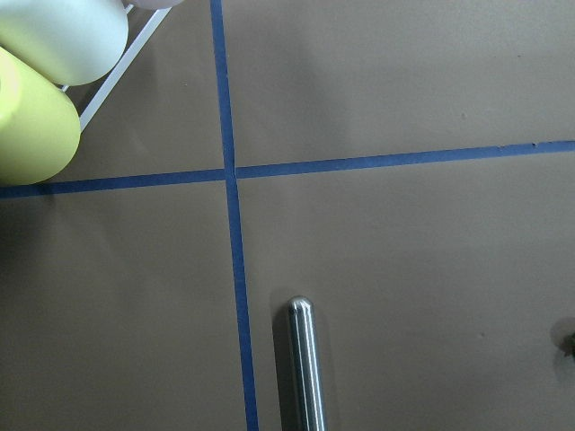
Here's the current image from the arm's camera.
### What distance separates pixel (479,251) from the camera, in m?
~0.362m

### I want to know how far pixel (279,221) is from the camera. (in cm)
~35.9cm

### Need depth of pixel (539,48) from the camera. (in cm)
~36.2cm

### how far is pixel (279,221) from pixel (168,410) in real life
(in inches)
~7.4in

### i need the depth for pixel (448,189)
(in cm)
~36.1cm

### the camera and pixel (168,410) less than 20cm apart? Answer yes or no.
No

